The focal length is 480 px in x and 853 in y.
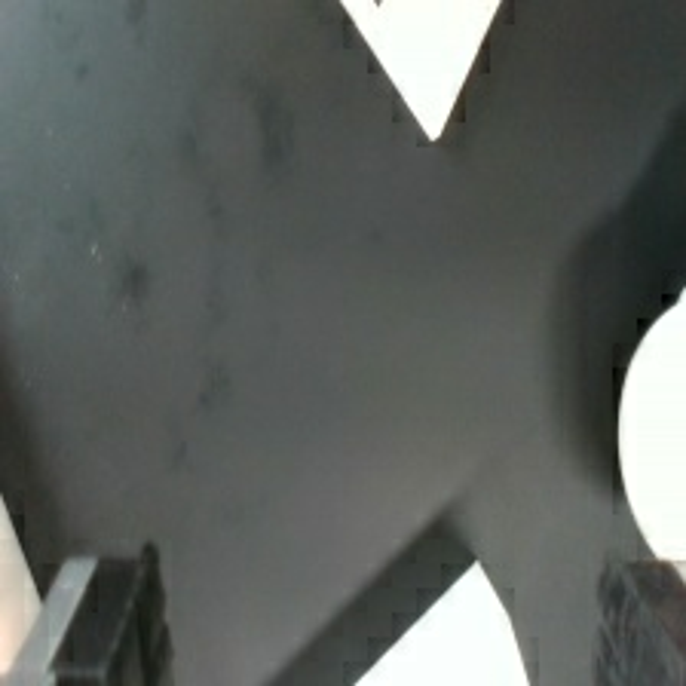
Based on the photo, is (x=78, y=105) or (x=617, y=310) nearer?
(x=78, y=105)

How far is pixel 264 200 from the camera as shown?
18.1 centimetres

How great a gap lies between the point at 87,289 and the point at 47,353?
2.0 centimetres

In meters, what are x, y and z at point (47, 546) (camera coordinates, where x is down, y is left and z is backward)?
(0.044, 0.112, -0.181)

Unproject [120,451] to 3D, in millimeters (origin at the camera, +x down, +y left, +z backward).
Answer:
(24, 85, -182)

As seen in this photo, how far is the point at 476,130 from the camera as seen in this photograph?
188 mm

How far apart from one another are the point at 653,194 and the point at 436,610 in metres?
0.130

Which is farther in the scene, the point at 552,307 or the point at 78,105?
the point at 552,307

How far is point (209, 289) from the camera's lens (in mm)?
181

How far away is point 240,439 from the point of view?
7.32 inches

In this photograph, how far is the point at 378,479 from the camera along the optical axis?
0.631 feet

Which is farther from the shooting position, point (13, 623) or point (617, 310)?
point (617, 310)

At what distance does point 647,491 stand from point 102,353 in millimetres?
204

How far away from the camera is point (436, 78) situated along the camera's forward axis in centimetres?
18.0

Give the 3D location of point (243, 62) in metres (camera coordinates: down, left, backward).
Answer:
(-0.057, 0.038, -0.178)

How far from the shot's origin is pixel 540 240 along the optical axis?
19.4cm

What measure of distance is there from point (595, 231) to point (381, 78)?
0.093 metres

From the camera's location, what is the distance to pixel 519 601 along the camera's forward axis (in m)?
0.202

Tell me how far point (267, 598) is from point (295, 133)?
4.02 inches

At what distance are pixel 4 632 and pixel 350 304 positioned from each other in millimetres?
135

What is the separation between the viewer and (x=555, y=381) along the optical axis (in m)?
0.198
